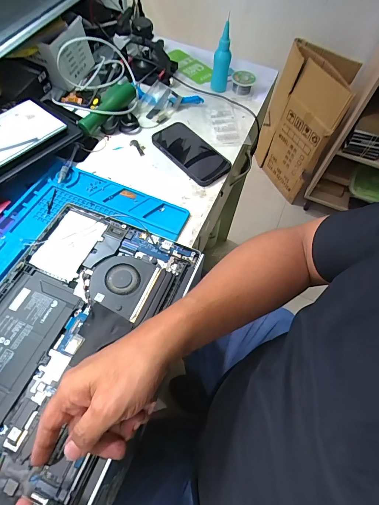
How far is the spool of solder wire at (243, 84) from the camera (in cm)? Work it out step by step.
Edges: (243, 70), (243, 95)
Real size ≈ 5.2 cm
Size in pixels = 95 - 70 = 25 px
Focal length ≈ 290 px
Distance from the camera = focal length * real size / size in pixels = 290 * 5.2 / 25 = 60.3 cm
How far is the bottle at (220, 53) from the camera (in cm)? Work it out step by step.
Edges: (228, 14), (216, 92)
Real size ≈ 15.5 cm
Size in pixels = sqrt((228 - 216)^2 + (92 - 14)^2) = 79 px
Distance from the camera = focal length * real size / size in pixels = 290 * 15.5 / 79 = 56.9 cm
